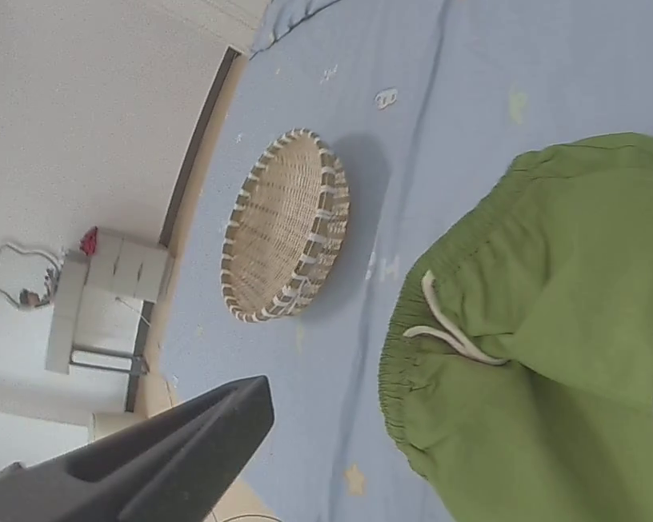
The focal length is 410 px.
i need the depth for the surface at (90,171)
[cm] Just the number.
292.1
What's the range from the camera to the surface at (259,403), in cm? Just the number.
10.0
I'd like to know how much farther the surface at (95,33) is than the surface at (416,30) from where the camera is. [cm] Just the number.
209.4
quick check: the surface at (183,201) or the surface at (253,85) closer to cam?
surface at (253,85)
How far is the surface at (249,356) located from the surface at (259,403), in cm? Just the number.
64.6
